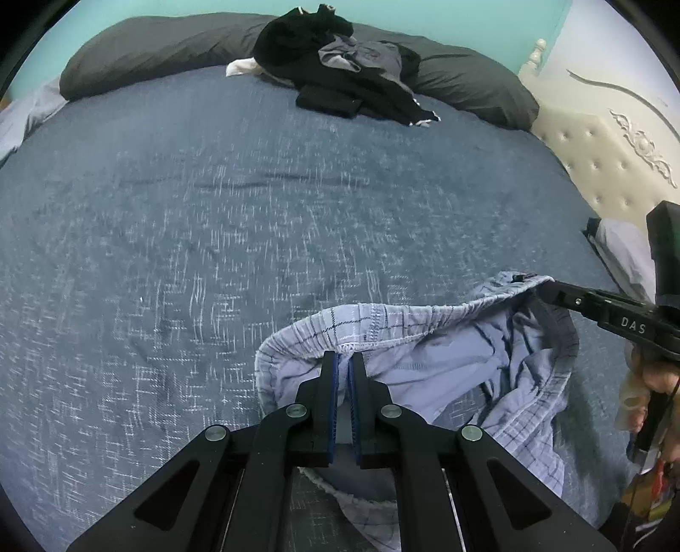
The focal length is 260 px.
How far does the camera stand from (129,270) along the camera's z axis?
162 millimetres

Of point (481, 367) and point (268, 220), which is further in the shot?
point (268, 220)

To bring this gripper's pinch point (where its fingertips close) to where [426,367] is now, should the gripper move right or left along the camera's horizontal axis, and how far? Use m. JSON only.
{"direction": "right", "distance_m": 0.054}

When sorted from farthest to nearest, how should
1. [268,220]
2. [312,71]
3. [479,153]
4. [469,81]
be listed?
[469,81], [479,153], [312,71], [268,220]

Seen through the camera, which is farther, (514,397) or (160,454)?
(514,397)

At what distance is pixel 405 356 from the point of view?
0.480 ft

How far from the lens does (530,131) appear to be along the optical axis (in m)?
0.78

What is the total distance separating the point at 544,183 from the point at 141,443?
0.95 metres

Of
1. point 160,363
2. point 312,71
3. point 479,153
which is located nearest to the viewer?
point 160,363

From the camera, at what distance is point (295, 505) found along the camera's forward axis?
0.12 meters

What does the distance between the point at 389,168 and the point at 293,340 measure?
11.67 inches

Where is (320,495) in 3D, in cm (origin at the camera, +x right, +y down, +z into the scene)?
(-1.4, 13.3, 13.0)

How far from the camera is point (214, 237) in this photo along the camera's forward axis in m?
0.20

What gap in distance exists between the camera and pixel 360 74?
0.41 m

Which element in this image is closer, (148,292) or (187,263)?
(148,292)

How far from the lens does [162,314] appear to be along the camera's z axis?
0.16 meters

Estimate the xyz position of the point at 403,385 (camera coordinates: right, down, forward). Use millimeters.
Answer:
(38, 58, 149)

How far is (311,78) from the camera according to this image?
1.324 feet

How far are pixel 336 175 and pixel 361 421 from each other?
27.8 centimetres

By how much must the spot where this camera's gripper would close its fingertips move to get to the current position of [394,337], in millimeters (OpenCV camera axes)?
(28, -10, 2)

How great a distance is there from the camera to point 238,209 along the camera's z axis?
0.22 m

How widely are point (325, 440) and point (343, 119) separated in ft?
1.58

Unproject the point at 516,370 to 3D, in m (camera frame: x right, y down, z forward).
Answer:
(0.152, 0.071, 0.184)

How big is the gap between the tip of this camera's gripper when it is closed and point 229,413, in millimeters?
87

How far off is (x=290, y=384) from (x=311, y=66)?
1.898 feet

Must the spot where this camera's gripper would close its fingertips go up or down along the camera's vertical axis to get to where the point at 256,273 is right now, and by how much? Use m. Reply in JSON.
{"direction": "up", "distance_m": 0.047}

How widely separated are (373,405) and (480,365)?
0.14 m
